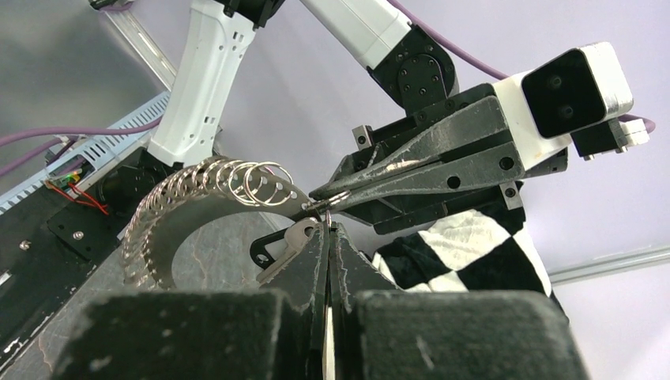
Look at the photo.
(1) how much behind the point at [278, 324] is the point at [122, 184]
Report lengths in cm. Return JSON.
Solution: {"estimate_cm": 40.5}
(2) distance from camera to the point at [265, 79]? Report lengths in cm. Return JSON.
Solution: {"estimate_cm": 69.2}
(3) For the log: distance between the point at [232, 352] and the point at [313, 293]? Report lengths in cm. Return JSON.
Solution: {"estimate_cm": 4.6}
